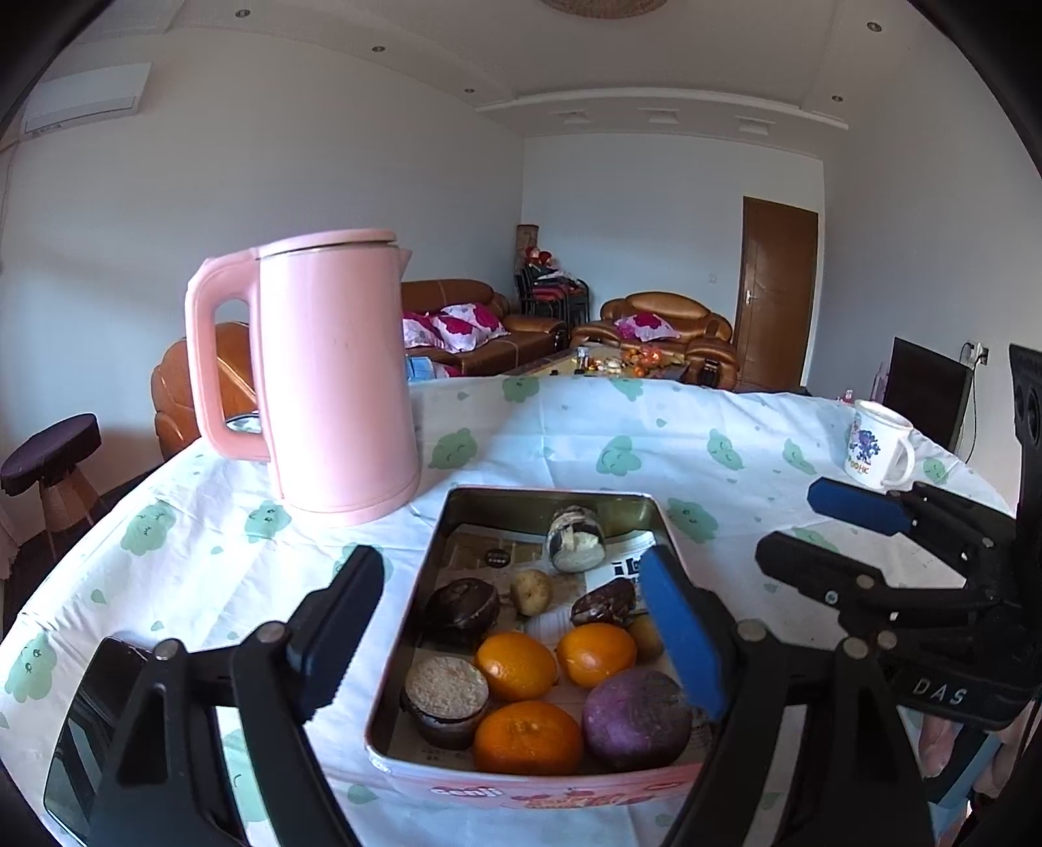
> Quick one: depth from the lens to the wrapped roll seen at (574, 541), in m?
0.24 m
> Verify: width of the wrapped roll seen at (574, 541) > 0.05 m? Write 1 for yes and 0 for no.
0
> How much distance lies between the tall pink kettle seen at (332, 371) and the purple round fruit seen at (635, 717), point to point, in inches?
11 in
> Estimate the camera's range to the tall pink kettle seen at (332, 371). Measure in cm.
26 cm
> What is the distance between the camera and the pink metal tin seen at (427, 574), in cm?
21 cm
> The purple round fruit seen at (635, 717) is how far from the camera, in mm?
122 mm
